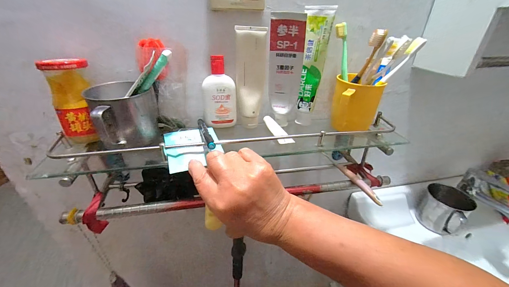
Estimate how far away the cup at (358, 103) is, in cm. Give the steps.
Edge pixels: (332, 127), (386, 83)
Real size ~ 12.5 cm
Size in pixels = sqrt((386 - 332)**2 + (127 - 83)**2) = 70 px
Focal length ~ 210 px
Depth = focal length * real size / size in pixels = 210 * 12.5 / 70 = 37.5 cm
